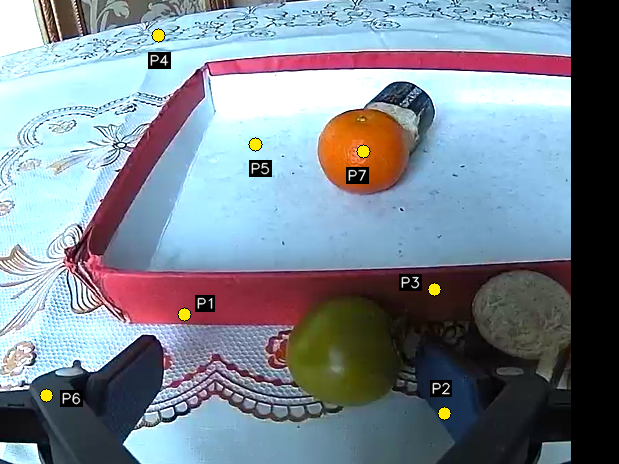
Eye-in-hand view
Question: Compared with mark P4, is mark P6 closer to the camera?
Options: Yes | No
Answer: Yes

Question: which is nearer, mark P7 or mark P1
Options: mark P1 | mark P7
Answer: mark P1

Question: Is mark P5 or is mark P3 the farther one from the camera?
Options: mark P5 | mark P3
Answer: mark P5

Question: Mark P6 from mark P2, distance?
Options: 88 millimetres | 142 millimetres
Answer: 88 millimetres

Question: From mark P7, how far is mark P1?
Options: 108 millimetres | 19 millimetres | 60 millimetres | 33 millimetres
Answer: 108 millimetres

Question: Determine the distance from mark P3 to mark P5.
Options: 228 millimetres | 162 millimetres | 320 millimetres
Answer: 162 millimetres

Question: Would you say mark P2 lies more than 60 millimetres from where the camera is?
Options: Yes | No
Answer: Yes

